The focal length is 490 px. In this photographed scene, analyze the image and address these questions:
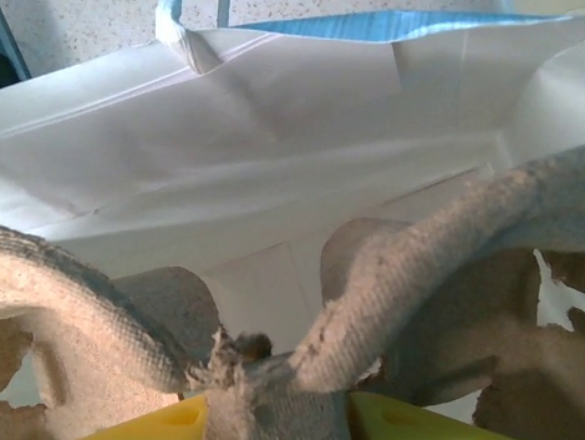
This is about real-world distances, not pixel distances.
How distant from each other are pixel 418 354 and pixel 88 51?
0.462 m

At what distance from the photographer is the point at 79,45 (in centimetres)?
46.2

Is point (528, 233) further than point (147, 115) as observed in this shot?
No

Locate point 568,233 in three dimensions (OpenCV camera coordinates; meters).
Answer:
(0.040, 0.002, 0.071)

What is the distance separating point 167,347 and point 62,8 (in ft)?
1.682

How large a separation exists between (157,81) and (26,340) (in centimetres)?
6.5

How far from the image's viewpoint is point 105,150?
4.92 inches

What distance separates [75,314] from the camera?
0.062 metres

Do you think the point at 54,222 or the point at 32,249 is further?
the point at 54,222

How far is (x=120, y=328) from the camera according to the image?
0.060 meters

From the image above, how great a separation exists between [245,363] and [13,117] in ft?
0.276

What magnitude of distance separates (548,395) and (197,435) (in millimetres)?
71

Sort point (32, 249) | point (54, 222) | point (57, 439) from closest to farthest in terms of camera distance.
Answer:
1. point (32, 249)
2. point (57, 439)
3. point (54, 222)

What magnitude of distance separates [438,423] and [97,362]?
68mm

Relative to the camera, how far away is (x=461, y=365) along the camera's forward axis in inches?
3.82

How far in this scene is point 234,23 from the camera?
1.315ft

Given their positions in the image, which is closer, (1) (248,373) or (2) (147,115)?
(1) (248,373)

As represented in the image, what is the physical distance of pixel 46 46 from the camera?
1.566 ft

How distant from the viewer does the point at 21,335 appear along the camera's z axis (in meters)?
0.105

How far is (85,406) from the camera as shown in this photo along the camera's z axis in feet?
0.344

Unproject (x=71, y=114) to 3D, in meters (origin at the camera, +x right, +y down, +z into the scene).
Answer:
(-0.050, -0.024, 0.110)

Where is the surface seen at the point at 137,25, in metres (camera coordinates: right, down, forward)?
(-0.140, -0.175, 0.438)

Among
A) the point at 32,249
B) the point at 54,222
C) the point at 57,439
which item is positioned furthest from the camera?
the point at 54,222
